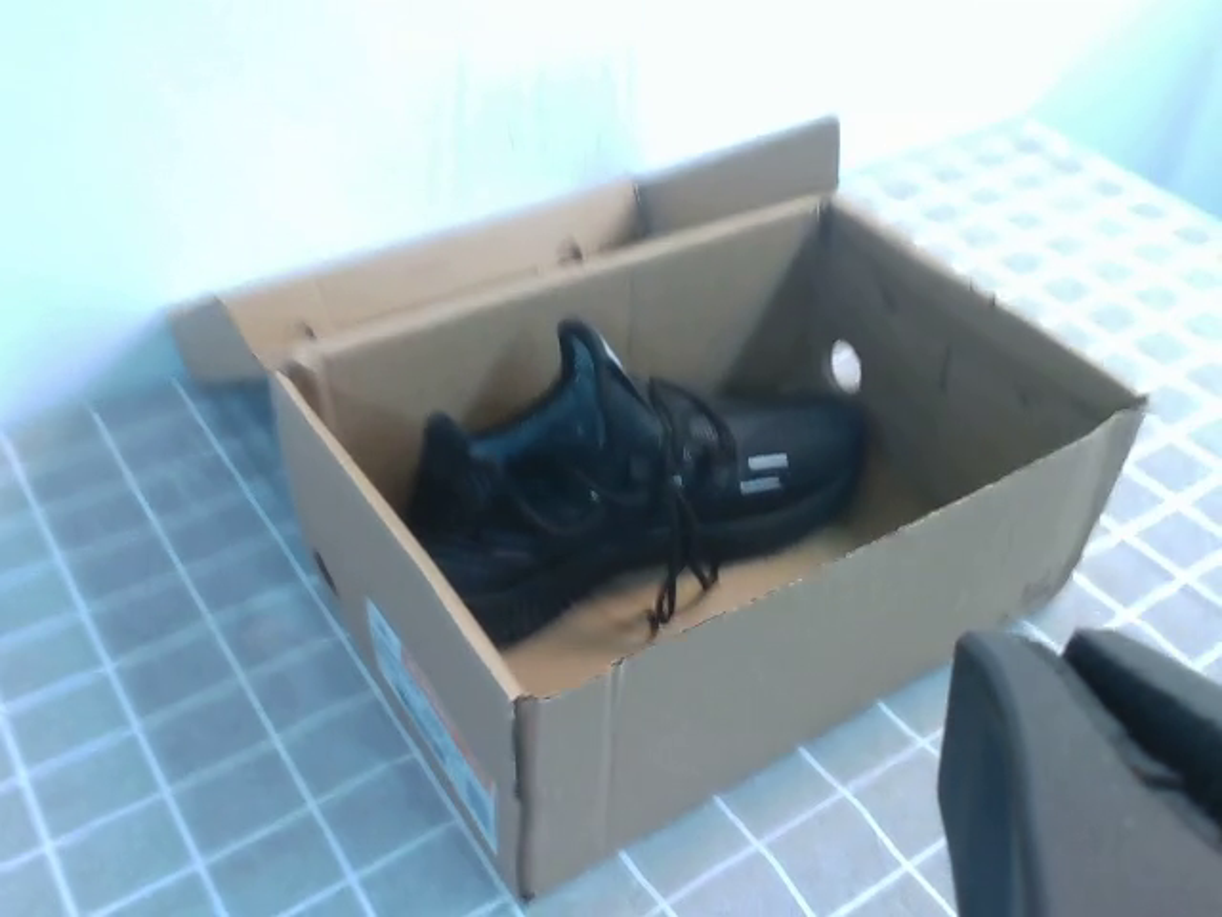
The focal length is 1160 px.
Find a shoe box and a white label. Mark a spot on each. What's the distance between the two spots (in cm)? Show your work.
Shoe box: at (569, 740), depth ≈ 39.4 cm
White label: at (478, 791), depth ≈ 44.7 cm
Difference in the image plane ≈ 4.8 cm
Depth difference = 44.7 - 39.4 = 5.3 cm
Straight-line distance = √(difference in the image plane² + depth difference²) = √(4.8² + 5.3²) = 7.2 cm
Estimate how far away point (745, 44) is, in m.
0.769
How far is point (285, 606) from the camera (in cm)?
59.1
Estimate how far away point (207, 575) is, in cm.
60.7
